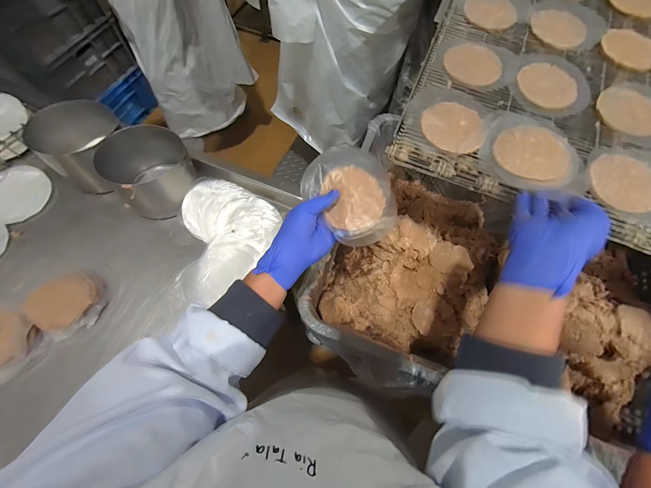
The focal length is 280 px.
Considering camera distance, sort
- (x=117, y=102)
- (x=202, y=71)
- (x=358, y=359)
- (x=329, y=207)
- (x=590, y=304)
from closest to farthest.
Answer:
(x=329, y=207) < (x=358, y=359) < (x=590, y=304) < (x=202, y=71) < (x=117, y=102)

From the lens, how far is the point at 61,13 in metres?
1.18

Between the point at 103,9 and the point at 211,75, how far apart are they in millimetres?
670

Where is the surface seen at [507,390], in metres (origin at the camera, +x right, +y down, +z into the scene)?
(0.163, 0.131, 0.248)

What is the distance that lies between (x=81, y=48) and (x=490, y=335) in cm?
193.8

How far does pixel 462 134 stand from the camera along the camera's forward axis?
38.2 centimetres

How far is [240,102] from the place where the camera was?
1.43 meters

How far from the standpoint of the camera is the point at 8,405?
1.366 ft

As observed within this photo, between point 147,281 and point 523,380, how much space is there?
21.89 inches

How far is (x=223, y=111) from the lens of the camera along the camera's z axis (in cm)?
141.0

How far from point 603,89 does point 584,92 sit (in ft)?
0.10

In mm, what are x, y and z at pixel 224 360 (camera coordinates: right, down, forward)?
(-112, 129, 306)

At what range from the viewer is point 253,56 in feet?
6.60

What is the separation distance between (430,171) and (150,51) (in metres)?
1.23

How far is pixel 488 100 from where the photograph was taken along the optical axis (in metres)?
0.41

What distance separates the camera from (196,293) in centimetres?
48.8

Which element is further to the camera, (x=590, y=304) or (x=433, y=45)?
(x=590, y=304)

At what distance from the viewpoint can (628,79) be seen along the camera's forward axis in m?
0.43

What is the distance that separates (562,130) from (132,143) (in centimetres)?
70.2

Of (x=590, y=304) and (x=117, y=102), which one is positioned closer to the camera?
(x=590, y=304)

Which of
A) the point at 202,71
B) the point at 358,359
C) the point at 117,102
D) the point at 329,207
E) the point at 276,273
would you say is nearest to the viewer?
the point at 276,273

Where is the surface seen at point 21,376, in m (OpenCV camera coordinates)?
(-0.464, 0.202, 0.422)

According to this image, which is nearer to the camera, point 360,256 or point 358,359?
point 358,359
